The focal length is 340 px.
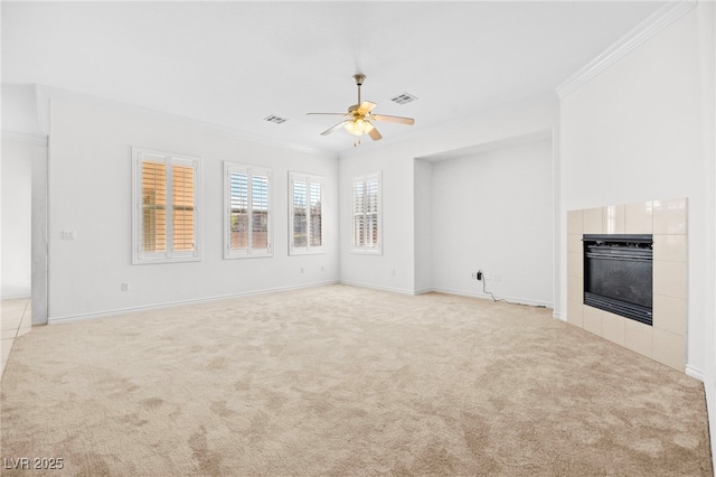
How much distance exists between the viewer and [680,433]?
1.95 meters

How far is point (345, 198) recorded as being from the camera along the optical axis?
7.82 meters

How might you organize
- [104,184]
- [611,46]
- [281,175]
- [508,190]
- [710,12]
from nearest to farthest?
[710,12], [611,46], [104,184], [508,190], [281,175]

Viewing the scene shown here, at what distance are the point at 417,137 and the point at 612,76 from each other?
319cm

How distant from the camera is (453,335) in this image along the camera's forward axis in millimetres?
3873

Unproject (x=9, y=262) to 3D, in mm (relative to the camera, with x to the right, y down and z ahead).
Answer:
(-6346, 438, 6281)

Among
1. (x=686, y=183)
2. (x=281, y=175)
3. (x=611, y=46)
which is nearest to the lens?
(x=686, y=183)

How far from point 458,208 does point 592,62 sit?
3118 millimetres

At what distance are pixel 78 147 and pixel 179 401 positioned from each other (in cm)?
412

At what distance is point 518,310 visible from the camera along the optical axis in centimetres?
507

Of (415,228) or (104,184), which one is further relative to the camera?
(415,228)

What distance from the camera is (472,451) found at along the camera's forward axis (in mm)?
1798

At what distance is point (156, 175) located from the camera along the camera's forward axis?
5277mm

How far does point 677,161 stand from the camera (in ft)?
9.52

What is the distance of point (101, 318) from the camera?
4715mm

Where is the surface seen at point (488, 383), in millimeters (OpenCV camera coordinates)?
(986, 1096, 2609)

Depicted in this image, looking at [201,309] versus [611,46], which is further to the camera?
[201,309]

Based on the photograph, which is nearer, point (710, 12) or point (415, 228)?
point (710, 12)

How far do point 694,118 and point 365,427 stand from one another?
344 cm

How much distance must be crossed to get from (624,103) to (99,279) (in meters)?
6.66

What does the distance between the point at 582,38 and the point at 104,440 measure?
4937 millimetres

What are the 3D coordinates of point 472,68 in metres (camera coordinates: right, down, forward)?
(1.32, -1.95, 3.97)

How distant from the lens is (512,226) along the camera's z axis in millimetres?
5711
